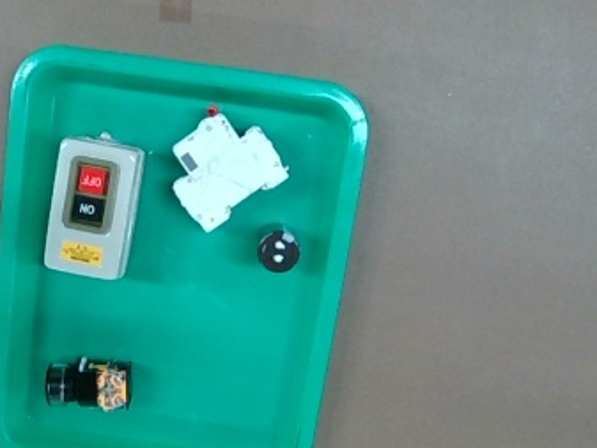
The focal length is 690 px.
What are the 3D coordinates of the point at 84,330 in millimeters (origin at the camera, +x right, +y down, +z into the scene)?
(-176, 87, 542)

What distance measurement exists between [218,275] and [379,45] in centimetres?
21.2

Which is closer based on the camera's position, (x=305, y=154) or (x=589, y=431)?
(x=305, y=154)

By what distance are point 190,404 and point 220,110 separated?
0.786 ft

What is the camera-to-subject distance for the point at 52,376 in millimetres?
517

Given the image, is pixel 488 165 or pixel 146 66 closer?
pixel 146 66

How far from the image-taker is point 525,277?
561mm

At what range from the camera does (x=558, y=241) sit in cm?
55.9

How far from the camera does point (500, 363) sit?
0.569 metres

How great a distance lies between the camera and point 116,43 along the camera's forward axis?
517mm

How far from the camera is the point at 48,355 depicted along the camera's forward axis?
54.2 cm

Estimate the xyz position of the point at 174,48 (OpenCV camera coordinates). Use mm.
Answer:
(-95, -132, 521)

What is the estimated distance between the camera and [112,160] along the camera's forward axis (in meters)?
0.484

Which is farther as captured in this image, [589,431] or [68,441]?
[589,431]

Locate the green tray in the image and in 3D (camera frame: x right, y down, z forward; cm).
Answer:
[27,378], at (-22.4, 12.7, 53.6)

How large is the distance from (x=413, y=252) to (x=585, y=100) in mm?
165

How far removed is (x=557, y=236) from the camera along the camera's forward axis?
559 millimetres
